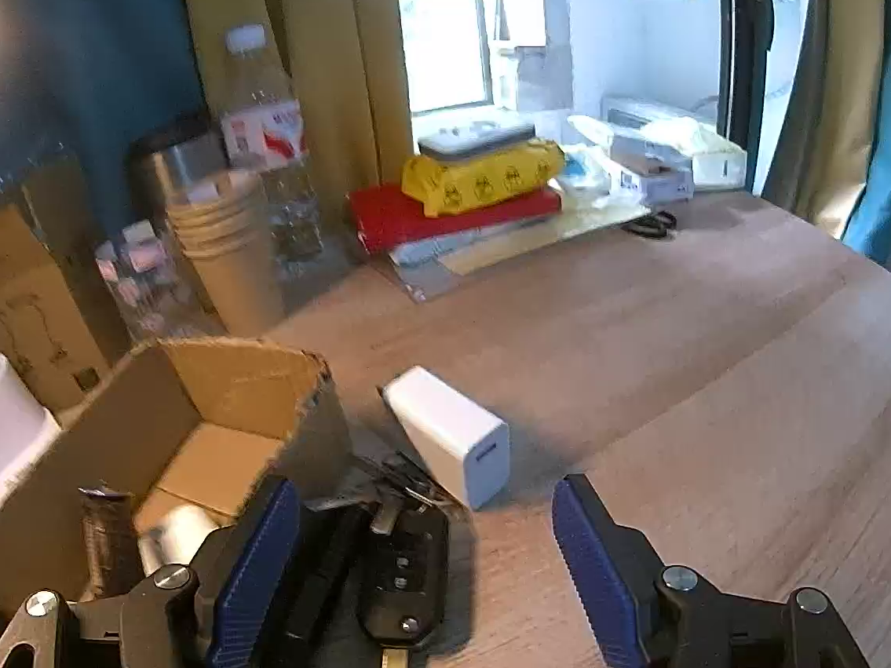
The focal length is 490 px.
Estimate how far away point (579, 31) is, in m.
1.834
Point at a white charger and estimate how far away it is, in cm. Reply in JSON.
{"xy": [460, 440], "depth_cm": 19.8}
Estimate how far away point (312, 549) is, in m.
0.199
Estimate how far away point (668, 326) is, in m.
0.304
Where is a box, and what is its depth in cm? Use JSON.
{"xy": [194, 419], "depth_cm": 27.8}
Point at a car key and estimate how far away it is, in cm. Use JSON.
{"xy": [403, 564], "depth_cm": 18.8}
